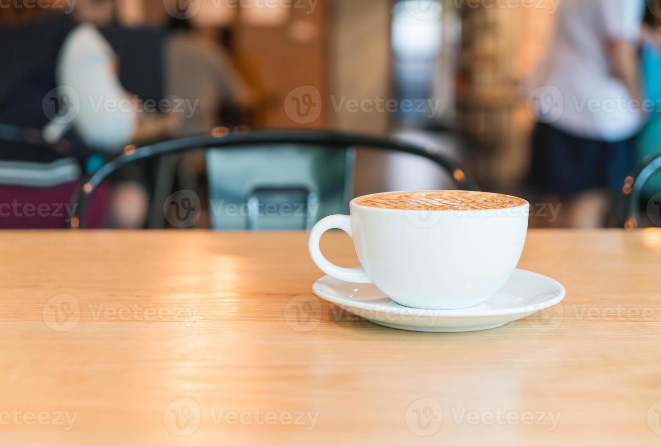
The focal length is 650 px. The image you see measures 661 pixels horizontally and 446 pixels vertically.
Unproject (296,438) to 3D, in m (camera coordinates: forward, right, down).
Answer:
(0.26, -0.01, 0.08)

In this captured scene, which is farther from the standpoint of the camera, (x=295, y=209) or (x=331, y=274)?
(x=295, y=209)

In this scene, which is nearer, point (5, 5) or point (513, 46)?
point (5, 5)

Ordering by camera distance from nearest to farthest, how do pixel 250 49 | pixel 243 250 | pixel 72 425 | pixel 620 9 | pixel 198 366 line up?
1. pixel 72 425
2. pixel 198 366
3. pixel 243 250
4. pixel 620 9
5. pixel 250 49

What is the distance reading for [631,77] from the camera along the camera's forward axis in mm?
1740

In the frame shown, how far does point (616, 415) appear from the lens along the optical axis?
0.27 meters

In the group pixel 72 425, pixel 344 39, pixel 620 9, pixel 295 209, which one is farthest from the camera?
pixel 344 39

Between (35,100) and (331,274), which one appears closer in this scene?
(331,274)

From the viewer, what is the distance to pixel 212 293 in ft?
1.60

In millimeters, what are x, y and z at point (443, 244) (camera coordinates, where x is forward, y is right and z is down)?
(375, 65, 12)

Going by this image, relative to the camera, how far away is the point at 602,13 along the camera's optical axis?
1713 millimetres

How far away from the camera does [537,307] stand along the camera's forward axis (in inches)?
14.9

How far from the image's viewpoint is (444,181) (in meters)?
4.75

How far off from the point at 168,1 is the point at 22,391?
5496 millimetres

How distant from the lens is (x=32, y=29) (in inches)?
65.4

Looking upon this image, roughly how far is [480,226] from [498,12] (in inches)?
253

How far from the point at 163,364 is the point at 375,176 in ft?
17.9

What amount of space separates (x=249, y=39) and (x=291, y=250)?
515 centimetres

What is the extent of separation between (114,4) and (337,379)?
540 cm

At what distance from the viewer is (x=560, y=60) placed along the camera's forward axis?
1.85 metres

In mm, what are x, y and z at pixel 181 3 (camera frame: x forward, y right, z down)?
(5496, -1253, -1842)

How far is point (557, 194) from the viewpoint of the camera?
1.94 meters

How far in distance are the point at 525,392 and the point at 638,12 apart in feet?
5.60
